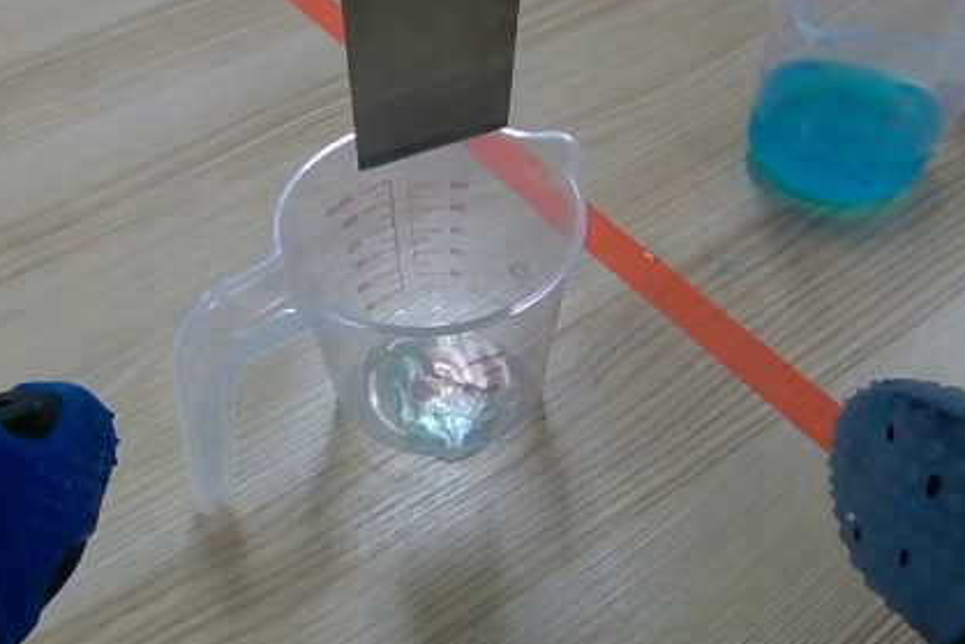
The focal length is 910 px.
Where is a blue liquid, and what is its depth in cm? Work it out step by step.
Position in the image: (843, 135)
Edges: (755, 101), (925, 166)
Apparent span = sqrt((925 - 755)**2 + (166 - 101)**2) = 182 px
Real span ~ 7.4 cm
Depth = focal length * real span / apparent span = 910 * 7.4 / 182 = 37.0 cm
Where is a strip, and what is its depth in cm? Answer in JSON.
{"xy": [742, 352], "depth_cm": 34.5}
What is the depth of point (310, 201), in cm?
29.6
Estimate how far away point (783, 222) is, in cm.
38.6
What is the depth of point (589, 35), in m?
0.47
